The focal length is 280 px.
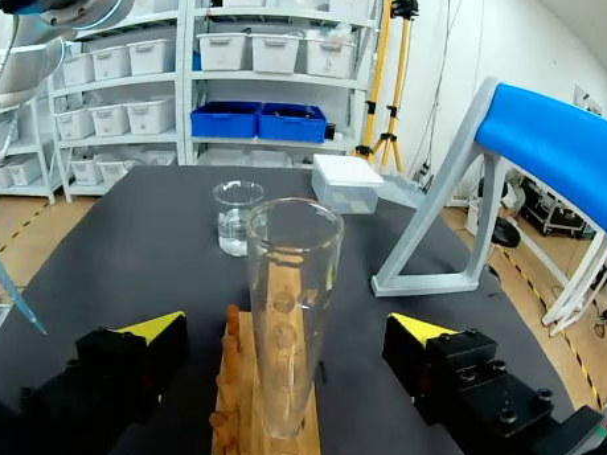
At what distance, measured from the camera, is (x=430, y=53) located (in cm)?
190.7

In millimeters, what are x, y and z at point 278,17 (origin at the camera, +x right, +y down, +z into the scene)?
(-140, -1313, 1388)

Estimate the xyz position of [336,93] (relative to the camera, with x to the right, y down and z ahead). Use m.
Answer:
(0.277, -1.080, 2.063)

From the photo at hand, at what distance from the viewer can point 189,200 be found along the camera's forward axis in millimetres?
479

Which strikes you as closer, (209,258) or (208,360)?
(208,360)

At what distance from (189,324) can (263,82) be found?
2138 mm

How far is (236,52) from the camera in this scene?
135.4 centimetres

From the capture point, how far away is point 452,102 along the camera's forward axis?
2156 mm

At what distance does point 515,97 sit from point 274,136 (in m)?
1.58

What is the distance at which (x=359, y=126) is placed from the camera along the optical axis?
2.08 m

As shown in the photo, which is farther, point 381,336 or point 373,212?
point 373,212

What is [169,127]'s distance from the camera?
1.73 meters

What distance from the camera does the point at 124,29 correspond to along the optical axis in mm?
1375

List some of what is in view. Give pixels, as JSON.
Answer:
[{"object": "racked test tube", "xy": [291, 294]}, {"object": "beaker", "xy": [238, 217]}]

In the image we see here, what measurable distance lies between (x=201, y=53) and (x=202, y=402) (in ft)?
5.61

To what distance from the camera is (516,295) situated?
1.43 meters

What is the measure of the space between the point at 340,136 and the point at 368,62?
2.092ft

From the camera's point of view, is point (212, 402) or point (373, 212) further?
point (373, 212)
